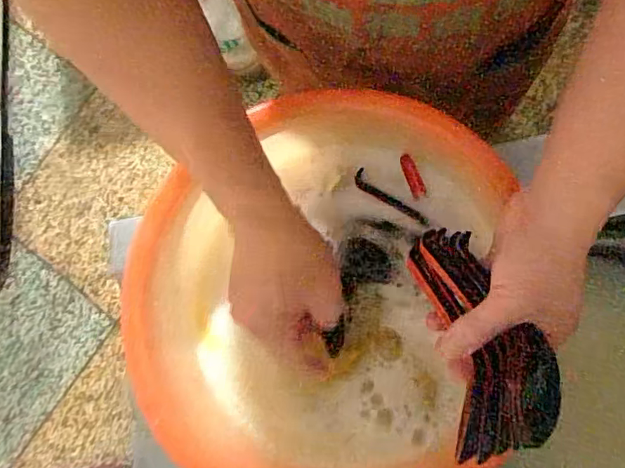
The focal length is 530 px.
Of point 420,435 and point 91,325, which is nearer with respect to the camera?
point 420,435

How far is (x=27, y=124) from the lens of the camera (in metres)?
1.573

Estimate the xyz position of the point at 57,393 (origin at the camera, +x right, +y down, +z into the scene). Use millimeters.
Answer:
(-630, 389, 1480)

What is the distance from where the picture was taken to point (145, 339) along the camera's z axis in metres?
0.475

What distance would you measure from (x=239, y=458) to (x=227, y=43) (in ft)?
1.139

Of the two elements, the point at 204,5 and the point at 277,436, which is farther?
the point at 277,436

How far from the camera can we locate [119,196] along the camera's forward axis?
1483 millimetres

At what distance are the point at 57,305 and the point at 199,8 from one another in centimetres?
131.0

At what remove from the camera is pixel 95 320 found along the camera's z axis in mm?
1479

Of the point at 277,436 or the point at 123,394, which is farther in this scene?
the point at 123,394

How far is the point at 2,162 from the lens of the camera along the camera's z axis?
1.523 metres

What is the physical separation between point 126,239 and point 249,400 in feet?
3.591

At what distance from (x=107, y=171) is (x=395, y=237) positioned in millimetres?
1191

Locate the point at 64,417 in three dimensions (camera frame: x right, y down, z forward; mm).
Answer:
(-606, 445, 1470)

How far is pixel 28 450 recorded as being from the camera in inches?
58.48

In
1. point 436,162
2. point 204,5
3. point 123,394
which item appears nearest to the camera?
point 204,5

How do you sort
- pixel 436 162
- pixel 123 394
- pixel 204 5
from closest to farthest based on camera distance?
pixel 204 5 < pixel 436 162 < pixel 123 394

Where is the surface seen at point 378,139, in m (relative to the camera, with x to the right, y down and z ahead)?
(0.061, -0.087, 0.468)

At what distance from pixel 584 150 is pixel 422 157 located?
0.163 meters

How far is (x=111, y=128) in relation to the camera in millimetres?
1532

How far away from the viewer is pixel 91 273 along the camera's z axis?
1481 mm

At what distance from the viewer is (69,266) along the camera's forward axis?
1.485 m

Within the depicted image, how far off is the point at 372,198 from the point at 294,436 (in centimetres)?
22.5
